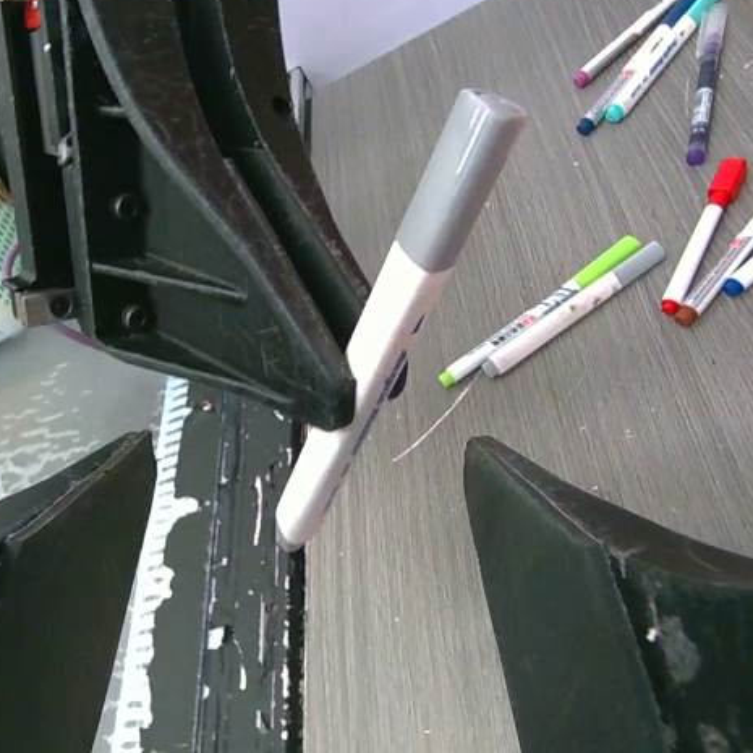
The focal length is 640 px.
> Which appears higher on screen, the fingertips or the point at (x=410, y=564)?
In the picture, the fingertips appear higher than the point at (x=410, y=564).
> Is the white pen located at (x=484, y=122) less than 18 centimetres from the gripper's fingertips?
yes
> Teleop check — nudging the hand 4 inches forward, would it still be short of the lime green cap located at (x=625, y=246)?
yes
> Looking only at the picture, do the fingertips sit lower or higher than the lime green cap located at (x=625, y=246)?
In the picture, the fingertips appear lower than the lime green cap located at (x=625, y=246).
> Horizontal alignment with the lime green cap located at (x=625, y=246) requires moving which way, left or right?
Going by the photo, right.
